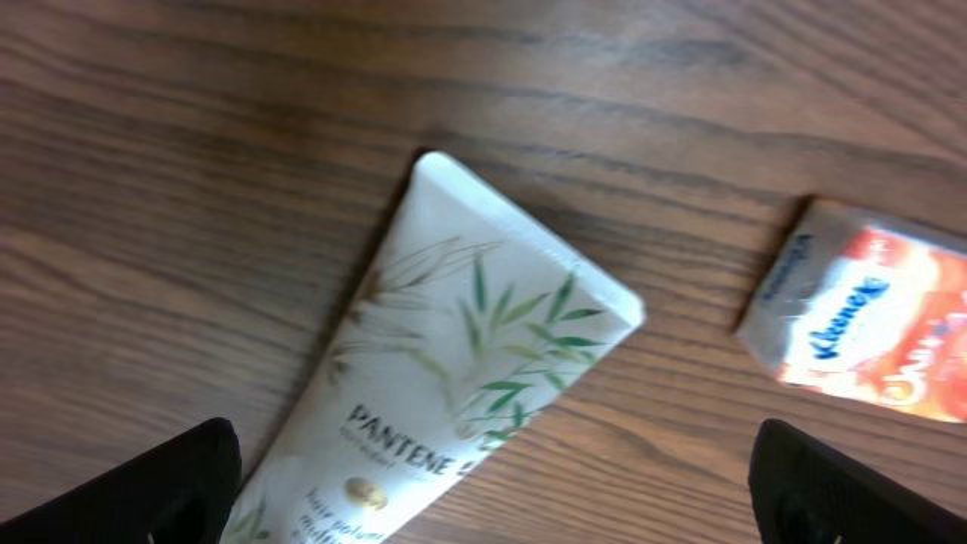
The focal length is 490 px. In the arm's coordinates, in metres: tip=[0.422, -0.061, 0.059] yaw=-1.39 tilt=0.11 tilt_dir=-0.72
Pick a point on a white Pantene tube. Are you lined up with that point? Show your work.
White Pantene tube: at (488, 315)
Spot straight below the gripper: (469, 342)
Error right in the image ≈ 0.005 m
Error up in the image ≈ 0.006 m
Image right, in the arm's axes = (cos(yaw), sin(yaw)) = (cos(-1.39), sin(-1.39)) = (0.180, -0.984)
Image up, in the arm's axes = (-sin(yaw), cos(yaw)) = (0.984, 0.180)
Move = error right · image right + error up · image up = 0.005 · (0.180, -0.984) + 0.006 · (0.984, 0.180) = (0.007, -0.004) m
Target = tip + move = (0.422, -0.061) + (0.007, -0.004) = (0.429, -0.065) m
Distance to move = √(0.007² + (-0.004)²) = 0.008 m
Lined up (within 0.02 m)? 0.008 < 0.02, so yes
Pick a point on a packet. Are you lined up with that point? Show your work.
Packet: at (854, 324)
Spot straight below the gripper: (469, 342)
Error right in the image ≈ 0.108 m
Error up in the image ≈ 0.005 m
Image right, in the arm's axes = (cos(yaw), sin(yaw)) = (cos(-1.39), sin(-1.39)) = (0.180, -0.984)
Image up, in the arm's axes = (-sin(yaw), cos(yaw)) = (0.984, 0.180)
Move = error right · image right + error up · image up = 0.108 · (0.180, -0.984) + 0.005 · (0.984, 0.180) = (0.024, -0.105) m
Target = tip + move = (0.422, -0.061) + (0.024, -0.105) = (0.446, -0.166) m
Distance to move = √(0.024² + (-0.105)²) = 0.108 m
Lined up (within 0.02 m)? 0.108 ≥ 0.02, so no
